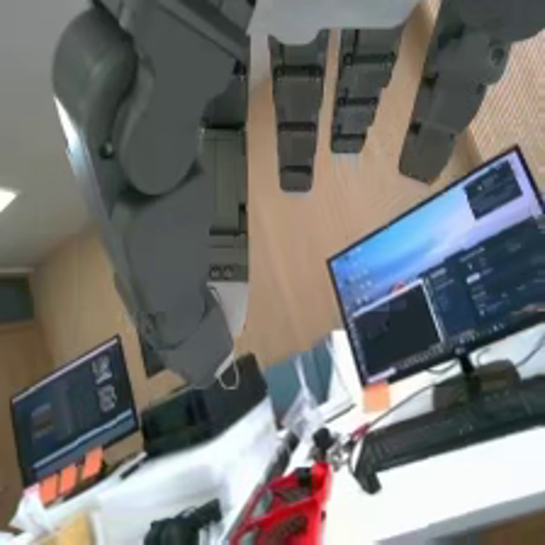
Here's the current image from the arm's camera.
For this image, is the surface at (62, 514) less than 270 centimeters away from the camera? yes
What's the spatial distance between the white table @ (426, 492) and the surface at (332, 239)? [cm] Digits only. 212.8
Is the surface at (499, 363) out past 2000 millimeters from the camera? no
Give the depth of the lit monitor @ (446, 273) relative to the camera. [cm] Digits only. 87.7
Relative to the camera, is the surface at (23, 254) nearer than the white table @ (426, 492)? no
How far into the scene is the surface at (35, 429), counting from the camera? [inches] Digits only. 60.5
